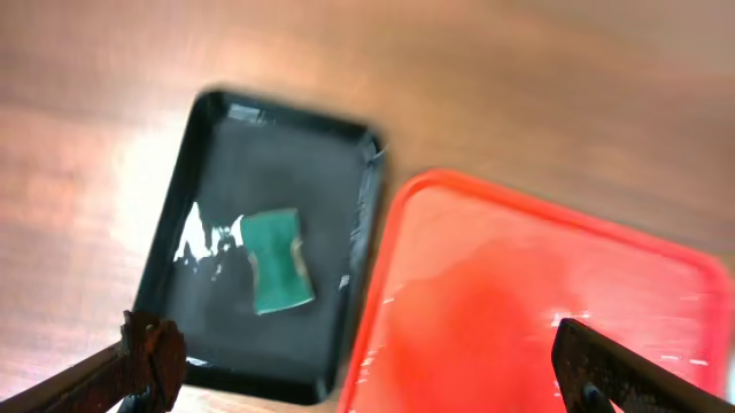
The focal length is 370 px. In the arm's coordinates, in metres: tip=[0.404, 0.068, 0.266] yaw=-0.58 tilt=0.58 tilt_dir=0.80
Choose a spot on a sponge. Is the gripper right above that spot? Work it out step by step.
Sponge: at (279, 258)
Going straight down, the gripper lands at: (332, 273)
Gap right in the image: about -0.051 m
Gap up in the image: about 0.014 m
Image right, in the arm's axes = (cos(yaw), sin(yaw)) = (cos(-0.58), sin(-0.58)) = (0.836, -0.548)
Image up, in the arm's axes = (-sin(yaw), cos(yaw)) = (0.548, 0.836)
Move = gap right * image right + gap up * image up = -0.051 * (0.836, -0.548) + 0.014 * (0.548, 0.836) = (-0.035, 0.040) m
New position = tip + move = (0.404, 0.068) + (-0.035, 0.040) = (0.369, 0.108) m
Length of the move = sqrt((-0.035)^2 + 0.040^2) = 0.053 m
Lined up (within 0.02 m)? 0.053 >= 0.02, so no
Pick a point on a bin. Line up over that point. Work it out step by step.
Bin: at (310, 172)
Going straight down, the gripper lands at: (332, 273)
Gap right in the image: about -0.026 m
Gap up in the image: about 0.103 m
Image right, in the arm's axes = (cos(yaw), sin(yaw)) = (cos(-0.58), sin(-0.58)) = (0.836, -0.548)
Image up, in the arm's axes = (-sin(yaw), cos(yaw)) = (0.548, 0.836)
Move = gap right * image right + gap up * image up = -0.026 * (0.836, -0.548) + 0.103 * (0.548, 0.836) = (0.035, 0.100) m
New position = tip + move = (0.404, 0.068) + (0.035, 0.100) = (0.439, 0.168) m
Length of the move = sqrt(0.035^2 + 0.100^2) = 0.106 m
Lined up already (within 0.02 m)? 0.106 >= 0.02, so no
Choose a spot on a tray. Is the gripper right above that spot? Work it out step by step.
Tray: at (540, 310)
Going straight down, the gripper lands at: (332, 273)
Gap right in the image: about 0.227 m
Gap up in the image: about -0.039 m
Image right, in the arm's axes = (cos(yaw), sin(yaw)) = (cos(-0.58), sin(-0.58)) = (0.836, -0.548)
Image up, in the arm's axes = (-sin(yaw), cos(yaw)) = (0.548, 0.836)
Move = gap right * image right + gap up * image up = 0.227 * (0.836, -0.548) + (-0.039) * (0.548, 0.836) = (0.168, -0.157) m
New position = tip + move = (0.404, 0.068) + (0.168, -0.157) = (0.572, -0.089) m
Length of the move = sqrt(0.168^2 + (-0.157)^2) = 0.230 m
Lined up (within 0.02 m)? 0.230 >= 0.02, so no
